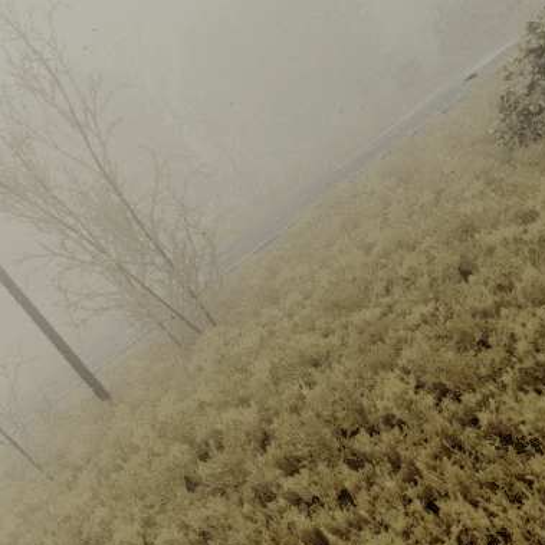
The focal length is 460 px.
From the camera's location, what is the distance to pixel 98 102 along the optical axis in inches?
1370

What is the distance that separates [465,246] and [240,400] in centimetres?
445

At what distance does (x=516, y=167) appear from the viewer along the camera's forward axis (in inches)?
395

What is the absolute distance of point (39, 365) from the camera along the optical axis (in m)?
28.3

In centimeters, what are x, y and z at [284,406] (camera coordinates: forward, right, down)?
(696, 15, 208)

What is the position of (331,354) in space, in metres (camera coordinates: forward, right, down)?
(7.58, 0.93, 1.37)

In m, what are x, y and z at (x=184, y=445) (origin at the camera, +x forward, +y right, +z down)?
(7.54, -1.52, 2.99)

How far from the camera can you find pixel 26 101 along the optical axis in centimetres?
3242

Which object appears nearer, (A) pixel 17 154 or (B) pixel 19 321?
(A) pixel 17 154

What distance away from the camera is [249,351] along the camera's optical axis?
9344mm

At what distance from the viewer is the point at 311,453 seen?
5.67 m

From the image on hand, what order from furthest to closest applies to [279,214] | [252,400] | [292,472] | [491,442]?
[279,214] → [252,400] → [292,472] → [491,442]

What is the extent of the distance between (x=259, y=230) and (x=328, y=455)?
1673cm

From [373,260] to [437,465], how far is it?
542 cm

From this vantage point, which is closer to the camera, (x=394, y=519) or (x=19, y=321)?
(x=394, y=519)

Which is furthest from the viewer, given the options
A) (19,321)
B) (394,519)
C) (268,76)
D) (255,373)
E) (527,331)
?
(268,76)

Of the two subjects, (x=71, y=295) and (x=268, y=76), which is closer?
(x=71, y=295)

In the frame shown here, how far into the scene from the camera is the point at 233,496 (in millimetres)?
5556

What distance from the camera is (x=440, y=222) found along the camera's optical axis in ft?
31.5

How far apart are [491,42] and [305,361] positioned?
32.9m
